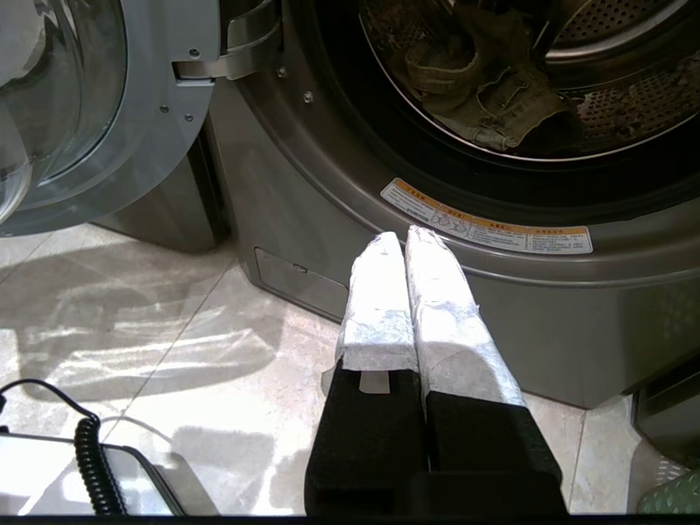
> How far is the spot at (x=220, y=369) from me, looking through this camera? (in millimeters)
796 millimeters
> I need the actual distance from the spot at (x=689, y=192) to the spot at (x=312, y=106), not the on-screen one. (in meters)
0.38 meters
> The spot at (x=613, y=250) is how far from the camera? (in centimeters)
51 centimeters
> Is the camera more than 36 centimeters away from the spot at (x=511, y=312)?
yes
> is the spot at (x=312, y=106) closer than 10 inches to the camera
no
